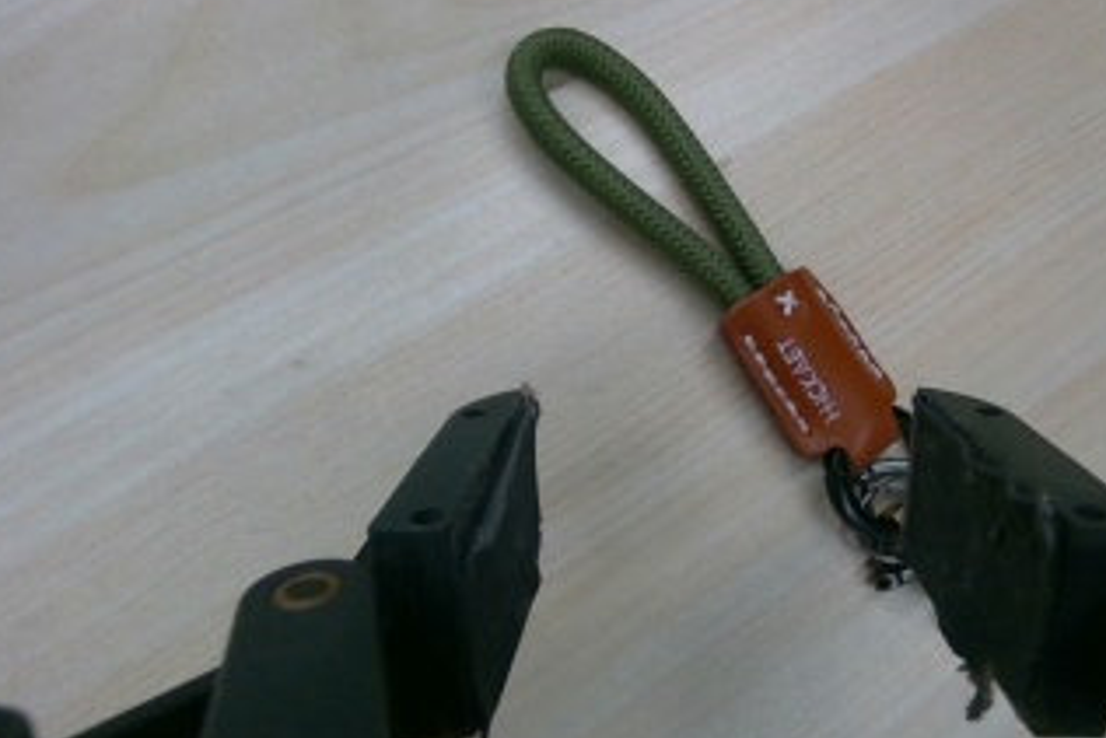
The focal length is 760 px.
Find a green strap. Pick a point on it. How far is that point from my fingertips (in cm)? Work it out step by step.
Where the fingertips would meet: pixel (730, 442), depth ≈ 11.4 cm
Green strap: pixel (558, 50), depth ≈ 14.7 cm
Ahead = object depth − fingertip depth = 14.7 − 11.4 = 3.3 cm
Right of the fingertips ≈ -3.0 cm
Down from the fingertips ≈ -7.4 cm
Straight-line distance = √(ahead² + right² + down²) = √(3.3² + (-3.0)² + (-7.4)²) = 8.6 cm
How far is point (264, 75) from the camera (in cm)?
13.9
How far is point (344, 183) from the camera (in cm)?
14.0
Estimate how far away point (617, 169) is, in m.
0.145
